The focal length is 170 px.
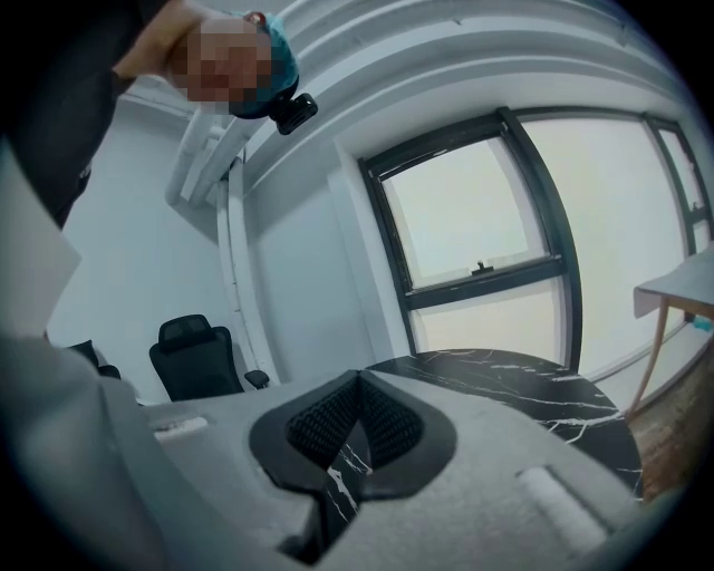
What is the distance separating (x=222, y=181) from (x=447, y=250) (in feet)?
4.839

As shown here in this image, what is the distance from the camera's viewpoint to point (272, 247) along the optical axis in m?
0.935

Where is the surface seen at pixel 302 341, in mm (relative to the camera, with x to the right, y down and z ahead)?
(-317, 317, 893)

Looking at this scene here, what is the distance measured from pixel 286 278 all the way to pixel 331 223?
410 mm

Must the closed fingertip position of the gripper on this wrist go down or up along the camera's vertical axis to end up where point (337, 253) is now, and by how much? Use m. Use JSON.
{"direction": "up", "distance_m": 0.195}

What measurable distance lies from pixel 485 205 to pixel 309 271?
98.9cm

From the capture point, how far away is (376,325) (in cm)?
67.7

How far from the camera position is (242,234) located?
31.29 inches

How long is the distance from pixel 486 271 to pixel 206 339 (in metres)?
1.624

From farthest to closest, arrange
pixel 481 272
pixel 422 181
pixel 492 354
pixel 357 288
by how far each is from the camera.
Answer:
pixel 422 181 > pixel 481 272 > pixel 357 288 > pixel 492 354

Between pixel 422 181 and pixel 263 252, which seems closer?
pixel 422 181

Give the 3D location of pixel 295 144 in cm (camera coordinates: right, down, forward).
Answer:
(-38.7, -85.2, 80.0)

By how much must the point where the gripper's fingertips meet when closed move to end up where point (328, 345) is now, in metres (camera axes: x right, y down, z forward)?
(-0.148, 0.246, 0.704)

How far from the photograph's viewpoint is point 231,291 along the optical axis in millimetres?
815

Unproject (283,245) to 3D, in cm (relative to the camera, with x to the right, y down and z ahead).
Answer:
(-42.5, -22.4, 88.7)

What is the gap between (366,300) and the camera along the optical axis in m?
0.684

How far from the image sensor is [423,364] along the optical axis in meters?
0.553

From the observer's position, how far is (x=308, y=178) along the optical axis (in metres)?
0.773

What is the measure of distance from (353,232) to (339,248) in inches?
3.74

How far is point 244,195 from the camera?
104.1 centimetres

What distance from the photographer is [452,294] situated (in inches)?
31.58

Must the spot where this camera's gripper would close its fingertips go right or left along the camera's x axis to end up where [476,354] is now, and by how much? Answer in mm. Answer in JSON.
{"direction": "right", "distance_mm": 412}

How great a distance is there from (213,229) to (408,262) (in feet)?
4.811

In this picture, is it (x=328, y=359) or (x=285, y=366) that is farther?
(x=285, y=366)

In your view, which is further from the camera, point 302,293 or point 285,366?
point 285,366

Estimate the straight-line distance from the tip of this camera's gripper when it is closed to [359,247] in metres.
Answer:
0.605

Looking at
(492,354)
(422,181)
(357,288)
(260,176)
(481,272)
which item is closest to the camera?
(492,354)
